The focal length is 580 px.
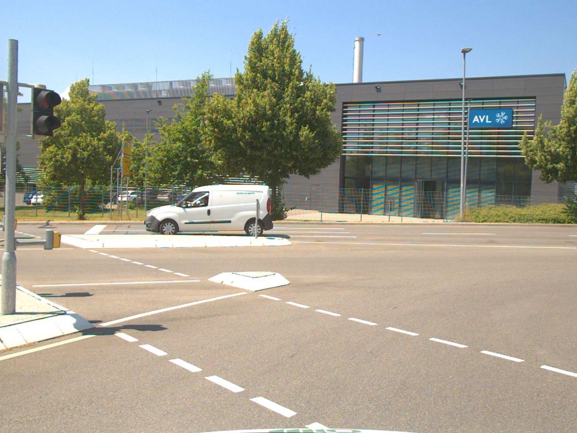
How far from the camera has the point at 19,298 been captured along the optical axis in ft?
26.8

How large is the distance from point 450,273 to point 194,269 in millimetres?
5890

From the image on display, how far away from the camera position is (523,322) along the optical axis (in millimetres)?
8447

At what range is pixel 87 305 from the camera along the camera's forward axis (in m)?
8.78

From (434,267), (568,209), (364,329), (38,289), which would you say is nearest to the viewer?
(364,329)

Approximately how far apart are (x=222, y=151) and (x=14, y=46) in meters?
25.6

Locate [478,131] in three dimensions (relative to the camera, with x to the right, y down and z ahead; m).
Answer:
(16.22, -6.93, 49.82)

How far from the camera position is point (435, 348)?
22.3 ft

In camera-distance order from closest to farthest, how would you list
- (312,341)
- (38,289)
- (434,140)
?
(312,341) < (38,289) < (434,140)

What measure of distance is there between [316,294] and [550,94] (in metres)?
43.4

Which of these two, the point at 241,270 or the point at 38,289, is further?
the point at 241,270

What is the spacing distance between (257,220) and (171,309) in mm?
10859

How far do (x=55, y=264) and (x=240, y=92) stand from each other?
19.7m

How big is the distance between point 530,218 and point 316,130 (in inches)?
518

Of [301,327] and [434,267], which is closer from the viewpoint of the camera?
[301,327]

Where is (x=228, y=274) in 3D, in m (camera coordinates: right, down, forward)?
(-1.17, 1.08, 11.35)

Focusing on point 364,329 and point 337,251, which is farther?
point 337,251

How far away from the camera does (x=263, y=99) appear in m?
29.0

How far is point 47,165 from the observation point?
3145cm

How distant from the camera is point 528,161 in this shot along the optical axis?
95.2 ft

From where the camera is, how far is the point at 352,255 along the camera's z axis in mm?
16489

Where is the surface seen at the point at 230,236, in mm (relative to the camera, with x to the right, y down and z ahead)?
(-2008, 657, 19985)

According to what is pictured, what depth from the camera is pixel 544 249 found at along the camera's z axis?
19.1 m
